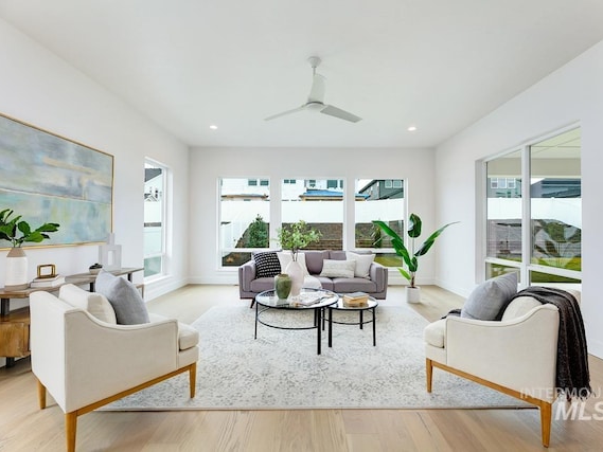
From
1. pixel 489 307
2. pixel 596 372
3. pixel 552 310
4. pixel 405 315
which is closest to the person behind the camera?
pixel 552 310

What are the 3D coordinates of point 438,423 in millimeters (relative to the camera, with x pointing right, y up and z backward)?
(846, -1224, -1893)

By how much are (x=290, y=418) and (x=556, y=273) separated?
11.1ft

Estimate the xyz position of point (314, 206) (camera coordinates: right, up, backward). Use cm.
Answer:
(28, 40, -653)

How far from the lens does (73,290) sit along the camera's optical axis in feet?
6.69

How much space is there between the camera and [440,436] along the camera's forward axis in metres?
1.78

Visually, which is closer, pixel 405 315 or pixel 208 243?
pixel 405 315

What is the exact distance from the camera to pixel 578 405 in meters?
2.03

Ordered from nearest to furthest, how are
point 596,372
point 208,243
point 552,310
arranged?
point 552,310 < point 596,372 < point 208,243

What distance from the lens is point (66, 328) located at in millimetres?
1619

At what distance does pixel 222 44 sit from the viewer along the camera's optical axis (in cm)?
284

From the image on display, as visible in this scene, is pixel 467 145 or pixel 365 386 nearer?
pixel 365 386

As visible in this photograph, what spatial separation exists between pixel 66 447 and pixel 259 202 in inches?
203

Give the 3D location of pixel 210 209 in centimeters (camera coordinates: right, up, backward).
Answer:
(-186, 35, -645)

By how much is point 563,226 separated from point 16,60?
18.3 ft

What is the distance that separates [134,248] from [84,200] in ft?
3.82

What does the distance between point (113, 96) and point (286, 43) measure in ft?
8.43

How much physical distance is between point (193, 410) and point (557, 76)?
14.9 ft

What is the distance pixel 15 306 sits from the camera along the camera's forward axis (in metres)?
2.76

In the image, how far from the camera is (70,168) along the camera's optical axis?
3.36 metres

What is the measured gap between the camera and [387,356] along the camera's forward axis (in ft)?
9.35

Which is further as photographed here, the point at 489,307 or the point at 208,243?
the point at 208,243

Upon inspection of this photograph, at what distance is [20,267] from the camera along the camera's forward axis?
2.57 metres
